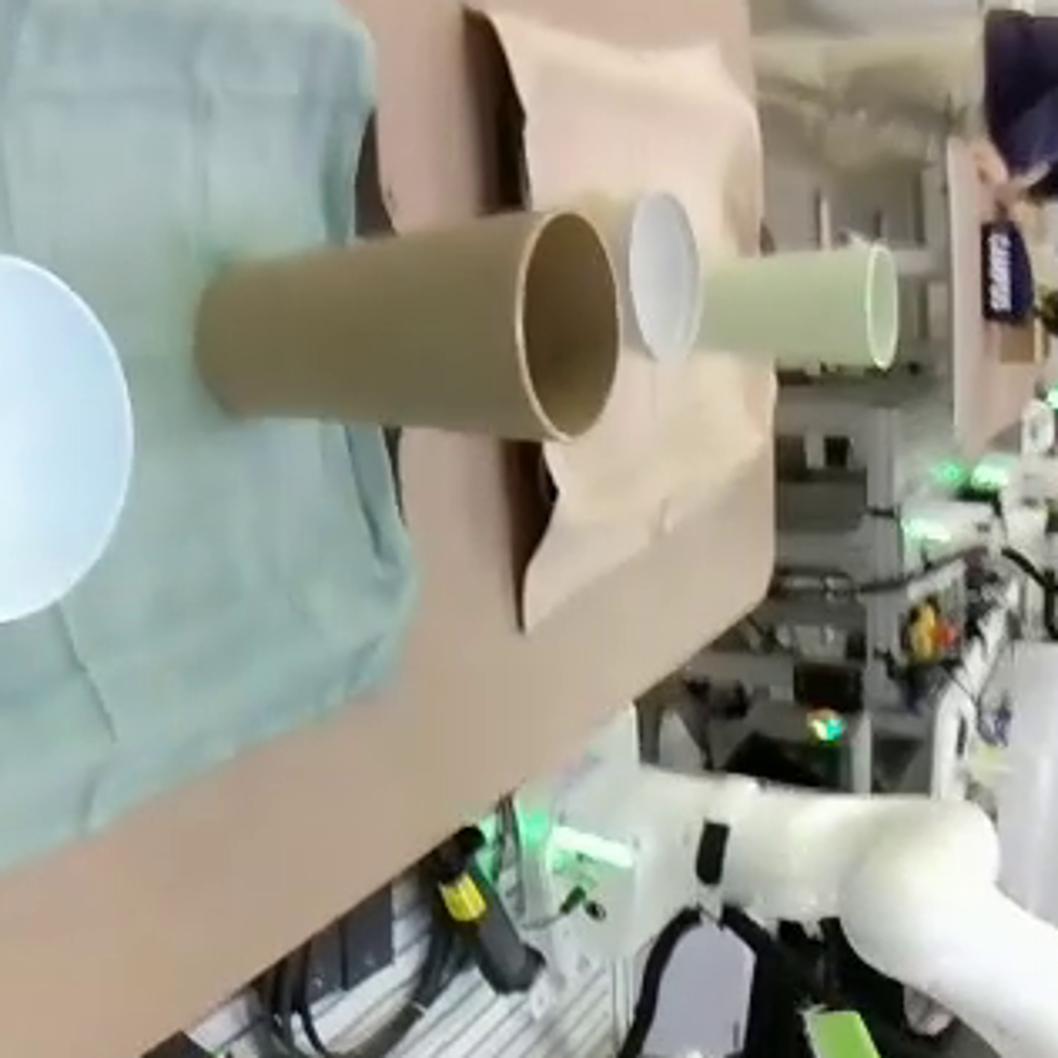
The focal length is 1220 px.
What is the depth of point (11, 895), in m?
0.475
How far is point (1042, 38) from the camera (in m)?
2.179
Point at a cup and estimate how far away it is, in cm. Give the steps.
Pixel: (480, 326)
Endpoints: (410, 236), (410, 423)
Size in pixels = 423 − 236 = 187 px
Actual size ≈ 7.3 cm
Depth = focal length × actual size ÷ size in pixels = 1220 × 7.3 ÷ 187 = 47.6 cm
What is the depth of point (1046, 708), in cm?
245.3
